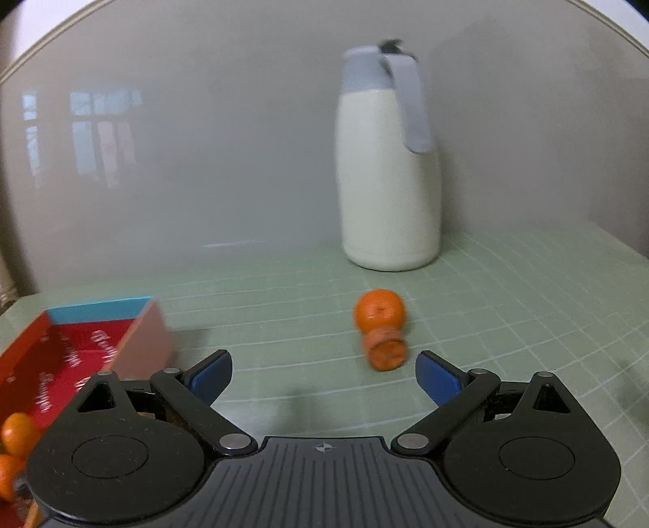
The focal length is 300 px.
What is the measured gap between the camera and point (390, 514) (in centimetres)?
4.0

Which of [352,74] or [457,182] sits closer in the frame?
[352,74]

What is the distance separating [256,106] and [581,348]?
0.46 m

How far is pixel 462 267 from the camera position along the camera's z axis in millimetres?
336

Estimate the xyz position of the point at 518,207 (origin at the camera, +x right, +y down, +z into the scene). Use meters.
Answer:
(0.334, -0.126, 0.432)

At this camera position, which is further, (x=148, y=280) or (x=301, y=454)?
(x=148, y=280)

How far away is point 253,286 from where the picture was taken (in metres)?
0.35

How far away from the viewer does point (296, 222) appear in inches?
16.99

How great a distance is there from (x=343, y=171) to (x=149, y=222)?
0.32 metres

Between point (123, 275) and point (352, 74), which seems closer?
point (352, 74)

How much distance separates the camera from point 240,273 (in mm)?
387

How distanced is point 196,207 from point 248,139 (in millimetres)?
127

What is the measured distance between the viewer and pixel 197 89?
0.34m

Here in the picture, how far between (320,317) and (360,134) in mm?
188

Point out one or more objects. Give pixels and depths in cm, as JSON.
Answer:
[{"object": "grey lid", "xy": [365, 71], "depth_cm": 25.3}, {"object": "tangerine", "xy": [380, 312], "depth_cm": 22.0}]

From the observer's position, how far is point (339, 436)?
0.16 meters

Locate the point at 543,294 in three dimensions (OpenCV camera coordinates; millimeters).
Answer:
(233, 14, 261)

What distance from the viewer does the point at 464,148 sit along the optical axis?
1.281ft
